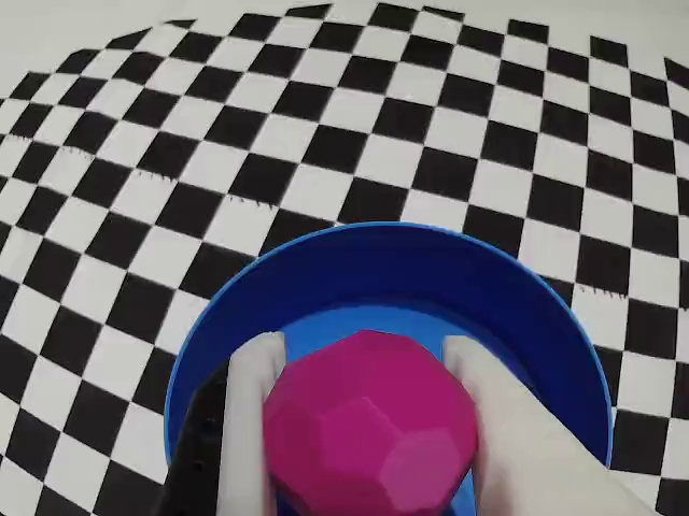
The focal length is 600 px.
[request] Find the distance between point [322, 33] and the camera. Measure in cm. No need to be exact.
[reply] 24 cm
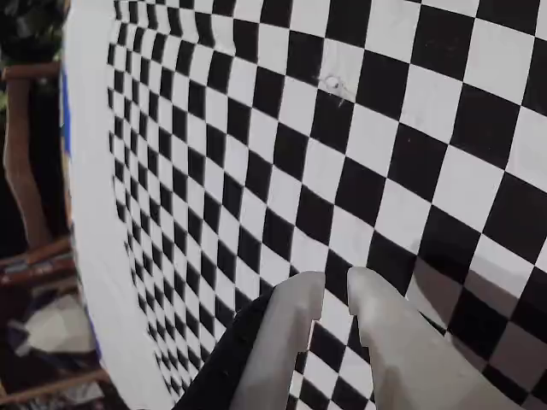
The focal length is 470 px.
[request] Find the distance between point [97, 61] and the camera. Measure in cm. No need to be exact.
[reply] 40 cm
